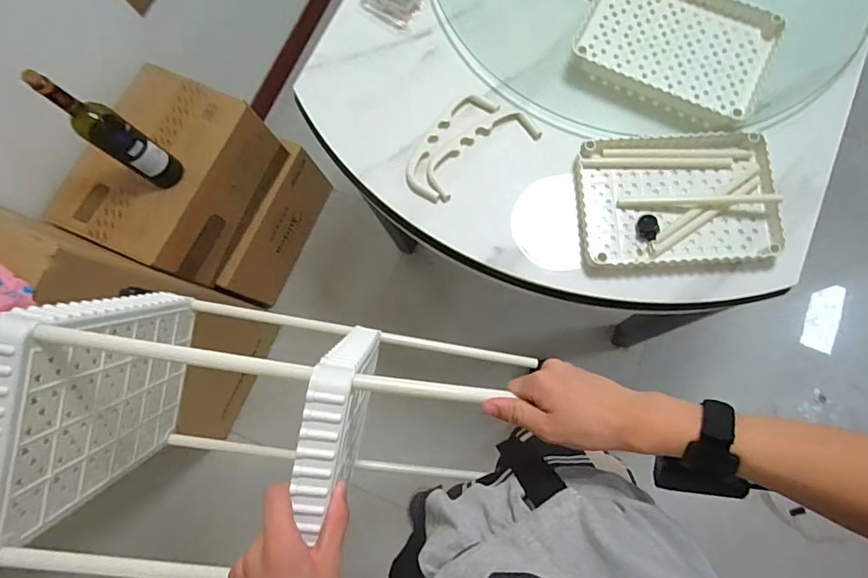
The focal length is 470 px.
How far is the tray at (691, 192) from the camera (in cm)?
71.3
